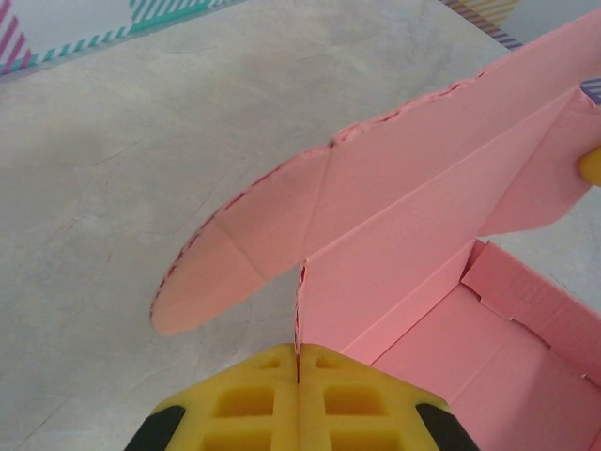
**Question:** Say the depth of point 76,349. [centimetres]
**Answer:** From where the picture was taken, point 76,349 is about 18.0 centimeters away.

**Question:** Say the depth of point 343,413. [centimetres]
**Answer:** From where the picture was taken, point 343,413 is about 7.2 centimeters away.

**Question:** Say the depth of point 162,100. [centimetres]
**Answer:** From where the picture was taken, point 162,100 is about 27.5 centimeters away.

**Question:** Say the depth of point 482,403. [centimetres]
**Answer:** From where the picture was taken, point 482,403 is about 20.6 centimeters away.

